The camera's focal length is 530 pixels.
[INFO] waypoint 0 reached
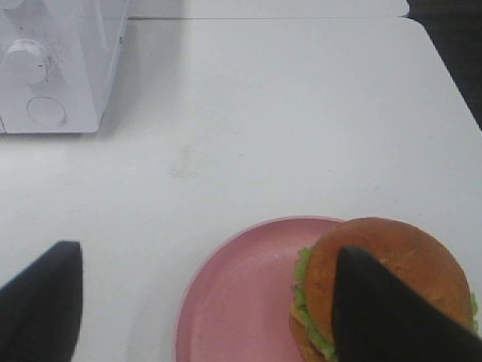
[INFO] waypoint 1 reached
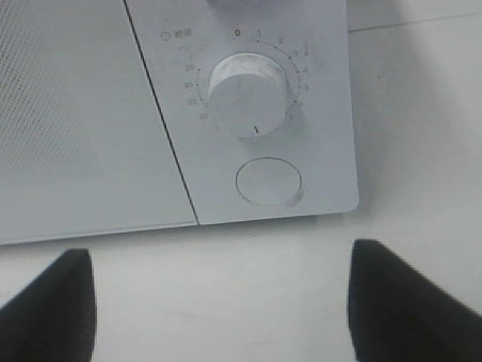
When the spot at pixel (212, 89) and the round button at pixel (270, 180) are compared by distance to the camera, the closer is the spot at pixel (212, 89).
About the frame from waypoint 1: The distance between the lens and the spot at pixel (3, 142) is 29cm.
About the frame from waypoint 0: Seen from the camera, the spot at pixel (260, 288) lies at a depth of 43cm.
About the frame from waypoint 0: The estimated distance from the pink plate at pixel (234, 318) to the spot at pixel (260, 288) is 3cm.
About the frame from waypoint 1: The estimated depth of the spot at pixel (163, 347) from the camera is 28cm.
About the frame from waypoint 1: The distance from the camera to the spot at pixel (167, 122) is 27cm.
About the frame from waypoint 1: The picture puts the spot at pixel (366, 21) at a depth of 53cm.
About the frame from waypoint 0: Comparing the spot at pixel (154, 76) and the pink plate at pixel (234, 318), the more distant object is the spot at pixel (154, 76).
